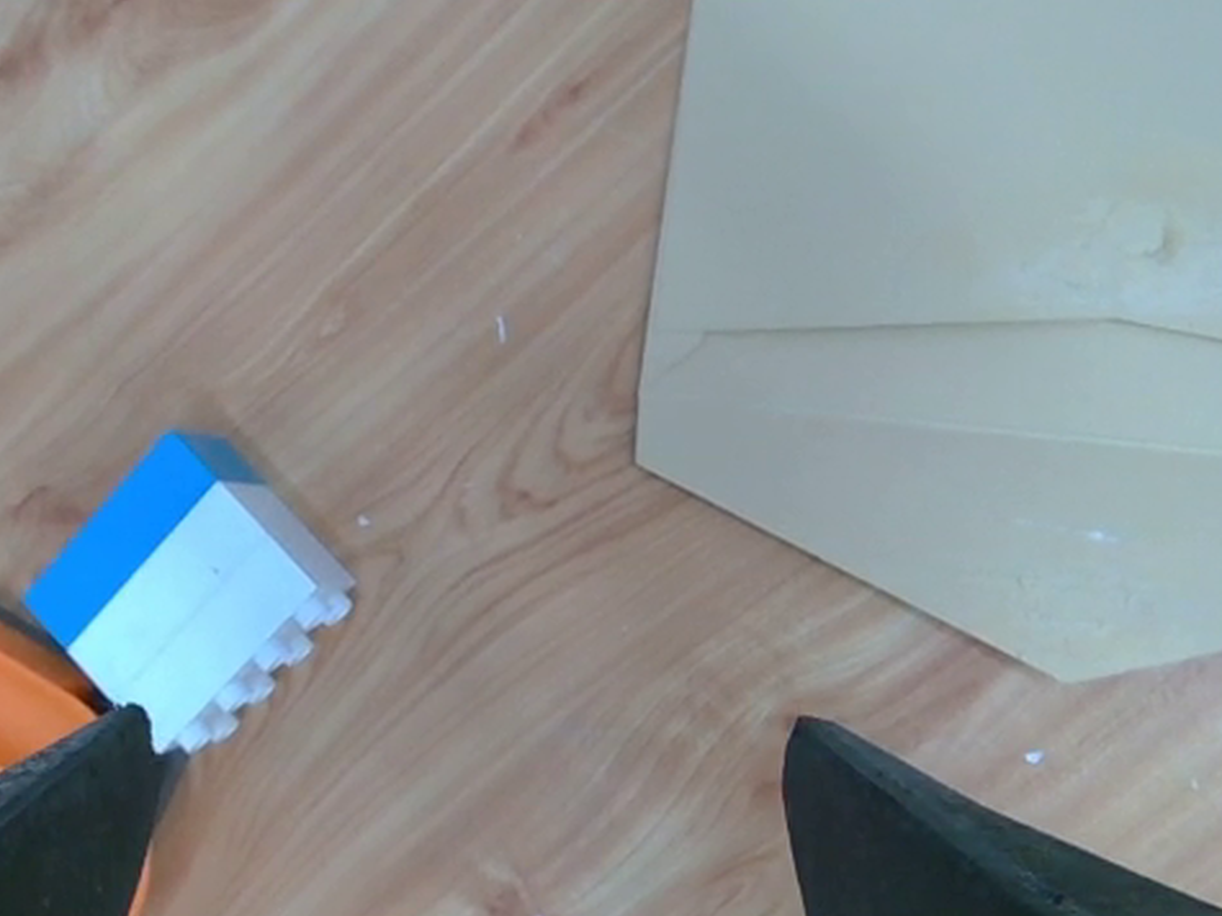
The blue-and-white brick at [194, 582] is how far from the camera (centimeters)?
28.8
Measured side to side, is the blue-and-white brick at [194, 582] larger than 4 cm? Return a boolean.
true
